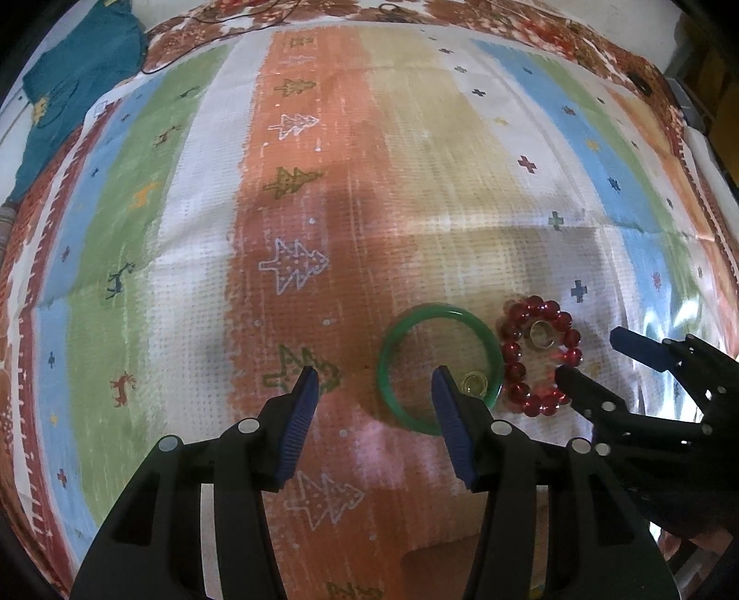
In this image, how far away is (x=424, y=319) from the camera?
0.160 meters

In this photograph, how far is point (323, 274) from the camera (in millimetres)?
164

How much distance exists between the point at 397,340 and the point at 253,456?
10.3 centimetres

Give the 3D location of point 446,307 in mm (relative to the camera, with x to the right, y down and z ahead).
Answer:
(42, 1, 162)

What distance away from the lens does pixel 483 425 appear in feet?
0.262

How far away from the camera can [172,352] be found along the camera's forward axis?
0.140 m

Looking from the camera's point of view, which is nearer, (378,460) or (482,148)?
(378,460)

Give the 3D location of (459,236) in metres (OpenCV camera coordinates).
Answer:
(0.055, -0.044, 0.173)

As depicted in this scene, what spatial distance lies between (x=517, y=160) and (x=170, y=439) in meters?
0.282

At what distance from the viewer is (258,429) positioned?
76 millimetres

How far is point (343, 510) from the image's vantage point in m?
0.124

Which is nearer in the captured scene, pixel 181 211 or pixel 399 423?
pixel 399 423

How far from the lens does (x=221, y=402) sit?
0.135 m

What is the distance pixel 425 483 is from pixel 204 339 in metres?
0.152

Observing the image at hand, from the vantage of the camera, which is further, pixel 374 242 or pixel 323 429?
pixel 374 242

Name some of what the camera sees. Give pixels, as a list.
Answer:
- smooth green bangle (383,368)

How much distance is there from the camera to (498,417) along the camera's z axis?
0.482 feet

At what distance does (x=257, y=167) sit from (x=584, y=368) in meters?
0.277
